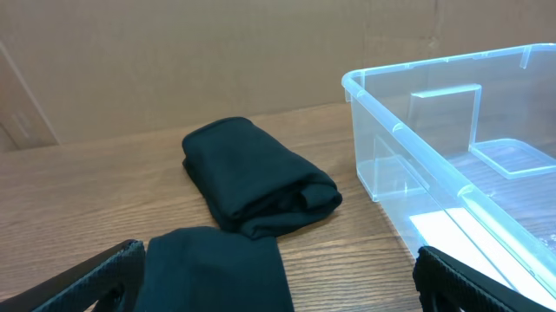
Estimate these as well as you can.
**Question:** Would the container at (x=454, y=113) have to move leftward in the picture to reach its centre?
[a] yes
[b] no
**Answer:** [a] yes

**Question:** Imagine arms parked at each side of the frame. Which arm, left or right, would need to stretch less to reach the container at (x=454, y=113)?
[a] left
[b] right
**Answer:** [b] right

